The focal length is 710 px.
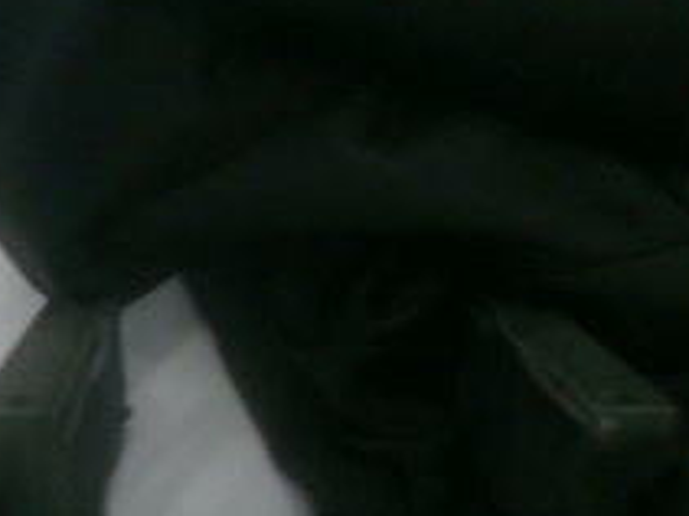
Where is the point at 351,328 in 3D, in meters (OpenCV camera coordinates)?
(0.000, 0.010, 0.098)

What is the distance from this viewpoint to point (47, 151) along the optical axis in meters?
0.078

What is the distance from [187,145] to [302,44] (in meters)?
0.017

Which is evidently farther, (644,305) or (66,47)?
(644,305)

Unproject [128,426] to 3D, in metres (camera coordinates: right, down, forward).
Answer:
(-0.031, 0.024, 0.097)

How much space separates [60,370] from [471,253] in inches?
2.12

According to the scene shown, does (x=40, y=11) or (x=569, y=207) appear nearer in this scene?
(x=40, y=11)

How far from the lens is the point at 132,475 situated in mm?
99

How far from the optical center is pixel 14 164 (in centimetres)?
7.8

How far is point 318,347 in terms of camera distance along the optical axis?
0.318 ft

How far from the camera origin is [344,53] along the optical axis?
0.278 feet

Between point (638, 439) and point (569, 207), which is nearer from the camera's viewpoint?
point (638, 439)

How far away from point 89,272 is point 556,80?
6.4cm

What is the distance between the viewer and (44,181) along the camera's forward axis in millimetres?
79

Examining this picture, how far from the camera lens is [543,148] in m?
0.100

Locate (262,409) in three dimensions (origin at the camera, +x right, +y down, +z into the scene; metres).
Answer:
(-0.011, 0.020, 0.092)

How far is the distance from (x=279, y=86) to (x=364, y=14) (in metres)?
0.012

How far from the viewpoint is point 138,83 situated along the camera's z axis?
0.078 metres

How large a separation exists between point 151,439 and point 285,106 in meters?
0.052

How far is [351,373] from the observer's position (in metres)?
0.096
